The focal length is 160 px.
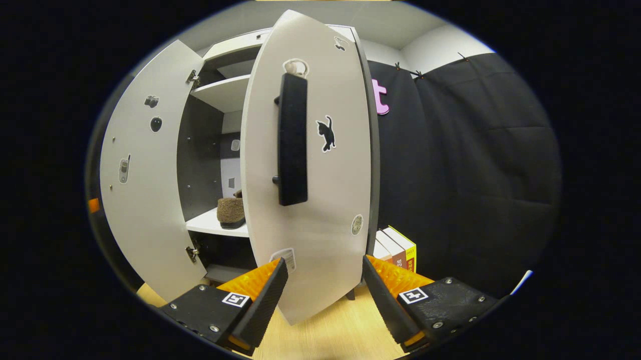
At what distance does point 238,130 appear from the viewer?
59.5cm

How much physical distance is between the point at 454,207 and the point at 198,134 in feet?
4.500

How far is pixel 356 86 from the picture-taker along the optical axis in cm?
29.9

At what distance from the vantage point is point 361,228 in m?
0.341

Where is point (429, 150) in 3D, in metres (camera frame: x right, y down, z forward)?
(0.746, -0.264, 0.894)

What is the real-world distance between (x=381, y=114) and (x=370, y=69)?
1.486 ft

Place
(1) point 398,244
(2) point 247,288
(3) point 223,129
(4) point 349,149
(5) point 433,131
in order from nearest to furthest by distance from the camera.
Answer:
(2) point 247,288, (4) point 349,149, (1) point 398,244, (3) point 223,129, (5) point 433,131

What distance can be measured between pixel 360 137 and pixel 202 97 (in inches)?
22.12

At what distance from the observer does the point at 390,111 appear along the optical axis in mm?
854

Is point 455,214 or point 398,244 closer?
point 398,244

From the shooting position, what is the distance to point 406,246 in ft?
1.239

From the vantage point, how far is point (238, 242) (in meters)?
0.574

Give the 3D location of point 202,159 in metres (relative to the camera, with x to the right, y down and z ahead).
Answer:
(-0.438, -0.101, 0.464)

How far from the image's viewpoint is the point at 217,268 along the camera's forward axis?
0.396 m

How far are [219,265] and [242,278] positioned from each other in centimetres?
50.1

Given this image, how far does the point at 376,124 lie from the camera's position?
0.330 m

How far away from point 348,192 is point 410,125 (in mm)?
914

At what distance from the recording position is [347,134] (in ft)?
0.934

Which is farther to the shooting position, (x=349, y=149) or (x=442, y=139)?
(x=442, y=139)

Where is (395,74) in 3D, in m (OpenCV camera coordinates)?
(0.577, -0.955, 0.848)

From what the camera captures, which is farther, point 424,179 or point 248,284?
point 424,179

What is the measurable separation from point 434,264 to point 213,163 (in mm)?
1484

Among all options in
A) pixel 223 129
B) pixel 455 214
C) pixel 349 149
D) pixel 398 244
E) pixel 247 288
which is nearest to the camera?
pixel 247 288
